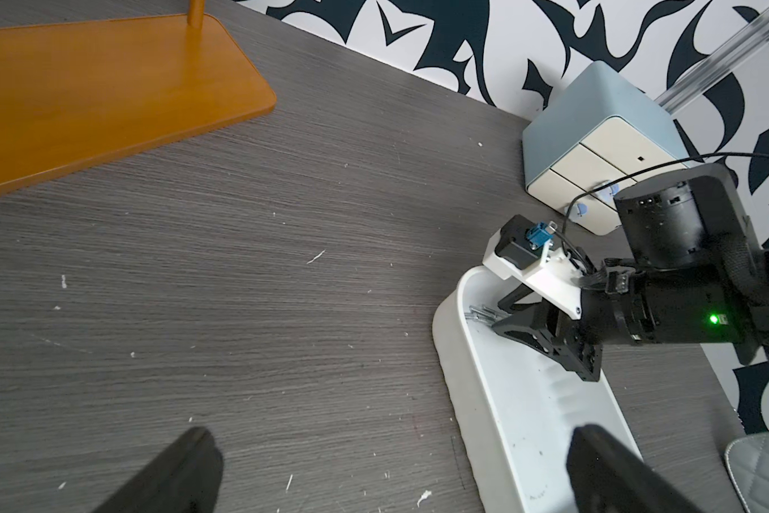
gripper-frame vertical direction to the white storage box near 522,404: down
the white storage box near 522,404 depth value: 16 in
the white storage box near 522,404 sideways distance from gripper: 6 in right
